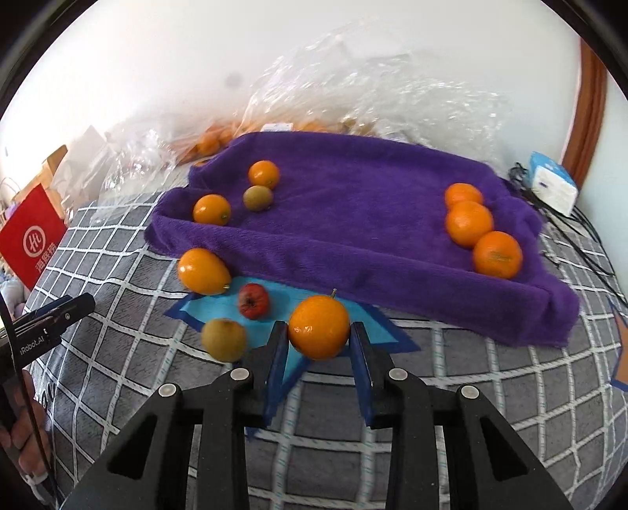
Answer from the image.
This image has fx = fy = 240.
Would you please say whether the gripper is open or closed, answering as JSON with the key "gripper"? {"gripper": "open"}
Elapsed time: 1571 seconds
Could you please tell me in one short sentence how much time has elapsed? The elapsed time is 1571 seconds.
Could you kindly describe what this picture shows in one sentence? A black two-fingered gripper reaches over a surface covered with a grey checked cloth, where several orange, red and greenish-brown fruits sit around and on a purple towel, with clear plastic bags behind.
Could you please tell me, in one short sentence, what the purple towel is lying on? The purple towel is lying on a grey cloth with a white grid pattern.
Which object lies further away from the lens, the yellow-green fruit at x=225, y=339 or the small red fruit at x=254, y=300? small red fruit
